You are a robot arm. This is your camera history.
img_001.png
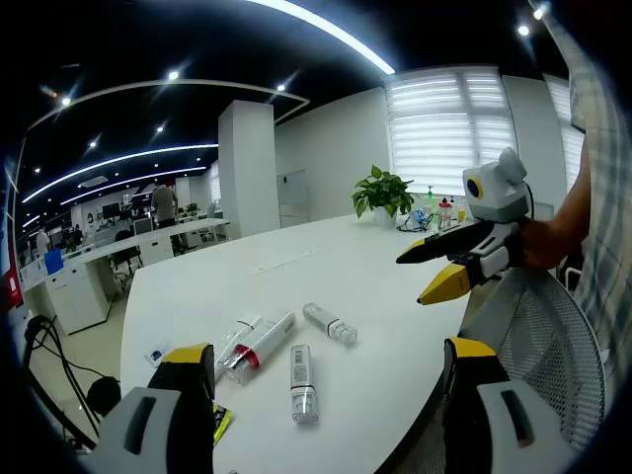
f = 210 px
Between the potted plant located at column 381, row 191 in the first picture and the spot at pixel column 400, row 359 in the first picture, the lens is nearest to the spot at pixel column 400, row 359 in the first picture.
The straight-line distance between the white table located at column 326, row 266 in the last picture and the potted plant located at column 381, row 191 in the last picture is 27.5 inches.
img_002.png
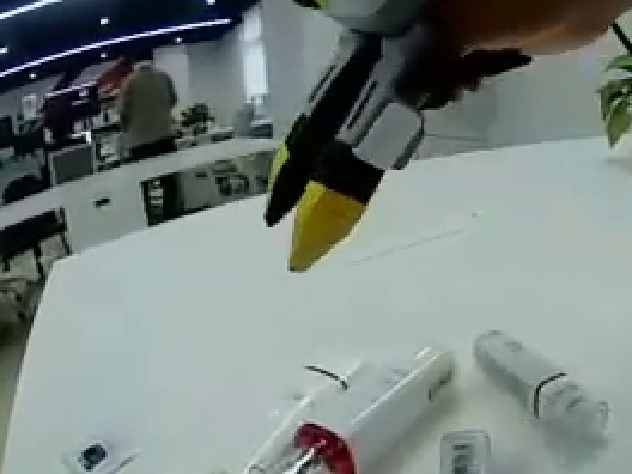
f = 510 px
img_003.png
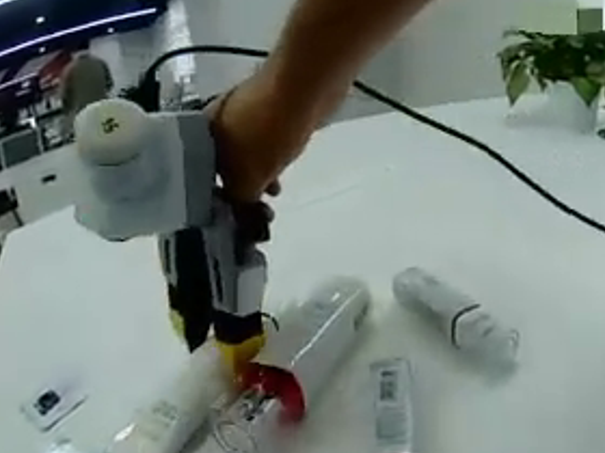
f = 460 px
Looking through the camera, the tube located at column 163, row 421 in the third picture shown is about 10.9 inches away.
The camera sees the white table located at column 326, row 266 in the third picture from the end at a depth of 25.3 inches.
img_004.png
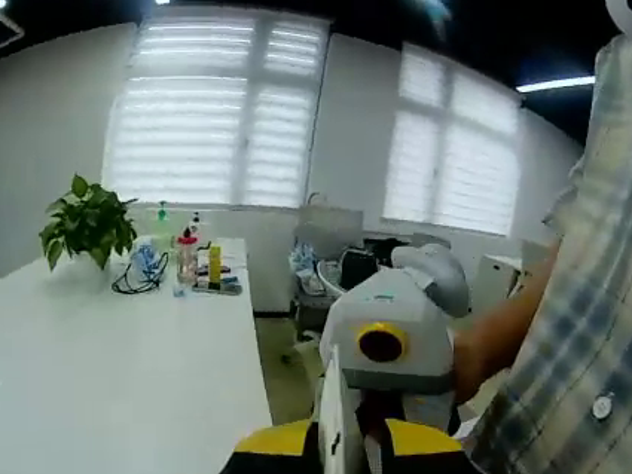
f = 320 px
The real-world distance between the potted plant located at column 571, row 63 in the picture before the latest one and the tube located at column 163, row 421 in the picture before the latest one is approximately 44.2 inches.
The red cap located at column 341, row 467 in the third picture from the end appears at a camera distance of 10.7 inches.
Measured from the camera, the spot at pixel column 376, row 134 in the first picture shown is 98.9 inches away.
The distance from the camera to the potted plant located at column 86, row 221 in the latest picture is 31.1 inches.
